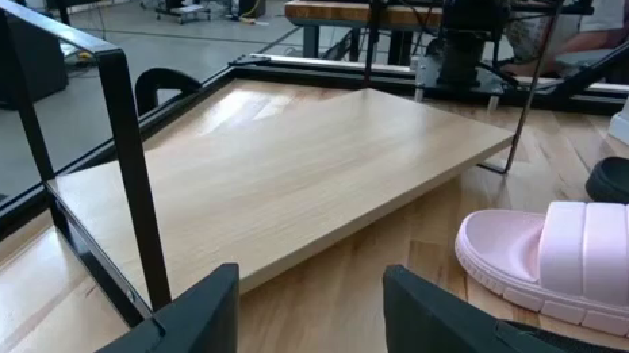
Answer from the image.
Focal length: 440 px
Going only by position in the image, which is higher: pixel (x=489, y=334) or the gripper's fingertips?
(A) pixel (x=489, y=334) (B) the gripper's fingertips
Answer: (B)
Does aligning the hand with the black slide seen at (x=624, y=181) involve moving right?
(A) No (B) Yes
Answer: (B)
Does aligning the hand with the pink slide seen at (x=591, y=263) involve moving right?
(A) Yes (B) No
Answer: (A)
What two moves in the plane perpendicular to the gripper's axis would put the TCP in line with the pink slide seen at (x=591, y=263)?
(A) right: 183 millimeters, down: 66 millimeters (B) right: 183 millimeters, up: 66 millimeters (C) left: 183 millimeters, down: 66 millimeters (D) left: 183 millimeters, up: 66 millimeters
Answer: (A)
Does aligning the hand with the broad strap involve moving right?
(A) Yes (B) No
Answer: (A)
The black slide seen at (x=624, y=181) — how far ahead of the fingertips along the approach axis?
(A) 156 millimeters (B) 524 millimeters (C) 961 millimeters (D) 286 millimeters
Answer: (D)
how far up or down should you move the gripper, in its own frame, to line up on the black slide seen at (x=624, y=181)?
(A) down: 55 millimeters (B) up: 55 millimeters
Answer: (A)
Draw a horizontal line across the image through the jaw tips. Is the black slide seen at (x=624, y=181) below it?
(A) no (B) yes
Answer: (A)
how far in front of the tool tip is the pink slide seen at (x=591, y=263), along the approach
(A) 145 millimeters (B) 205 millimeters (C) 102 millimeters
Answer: (A)
